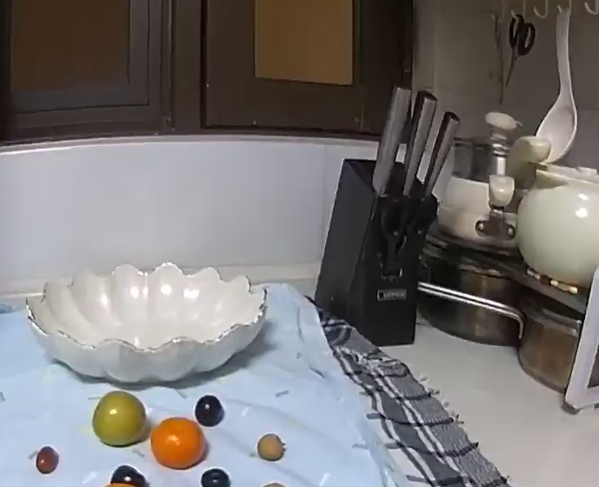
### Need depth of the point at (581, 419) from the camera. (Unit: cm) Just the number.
53.1

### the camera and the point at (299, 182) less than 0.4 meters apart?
No

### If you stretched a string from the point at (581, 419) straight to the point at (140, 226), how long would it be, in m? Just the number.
0.631

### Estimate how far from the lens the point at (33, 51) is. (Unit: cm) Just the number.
77.4

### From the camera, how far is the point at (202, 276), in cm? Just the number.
73.6

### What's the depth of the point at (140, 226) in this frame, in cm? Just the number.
74.7

